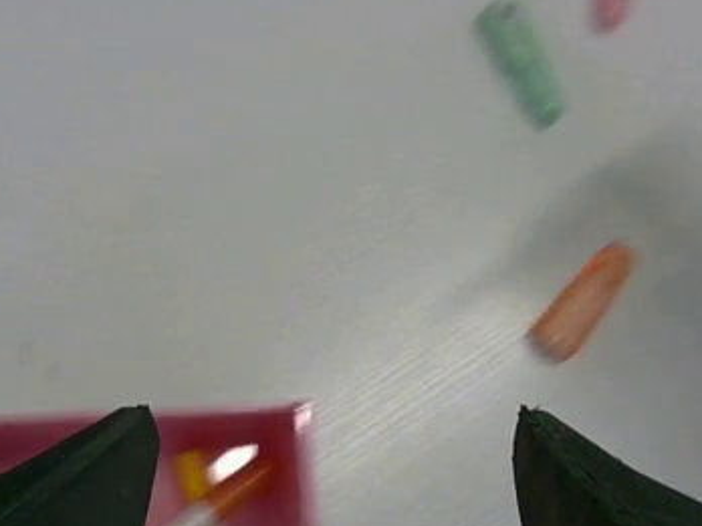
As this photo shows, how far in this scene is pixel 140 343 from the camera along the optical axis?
0.413 metres

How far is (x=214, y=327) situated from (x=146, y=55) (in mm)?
166

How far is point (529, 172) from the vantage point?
1.603ft

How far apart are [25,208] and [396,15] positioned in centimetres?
25.2

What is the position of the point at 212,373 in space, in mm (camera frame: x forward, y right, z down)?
(414, -73, 59)

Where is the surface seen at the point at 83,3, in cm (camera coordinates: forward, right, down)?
(47.1, -15.5, -15.0)

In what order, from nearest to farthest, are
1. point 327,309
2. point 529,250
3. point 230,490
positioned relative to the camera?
point 230,490 → point 327,309 → point 529,250

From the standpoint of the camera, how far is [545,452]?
12.4cm

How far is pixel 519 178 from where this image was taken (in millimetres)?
486

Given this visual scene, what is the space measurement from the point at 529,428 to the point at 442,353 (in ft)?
0.997

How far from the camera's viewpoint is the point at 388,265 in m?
0.452

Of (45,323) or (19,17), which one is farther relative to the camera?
(19,17)

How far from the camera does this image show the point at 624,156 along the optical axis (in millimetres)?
506

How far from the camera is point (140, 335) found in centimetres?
41.4

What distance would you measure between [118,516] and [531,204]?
39.1 cm

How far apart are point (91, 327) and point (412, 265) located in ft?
0.586

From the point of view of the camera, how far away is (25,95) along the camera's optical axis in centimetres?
44.6

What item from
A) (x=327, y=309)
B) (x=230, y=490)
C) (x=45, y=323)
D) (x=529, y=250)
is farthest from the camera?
(x=529, y=250)

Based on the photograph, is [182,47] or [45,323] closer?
[45,323]

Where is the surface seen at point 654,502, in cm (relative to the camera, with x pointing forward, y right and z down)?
(9.3, 3.7, 2.9)

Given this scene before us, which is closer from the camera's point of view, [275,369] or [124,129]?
[275,369]

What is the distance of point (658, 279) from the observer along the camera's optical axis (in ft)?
1.581

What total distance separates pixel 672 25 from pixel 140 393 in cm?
42.5
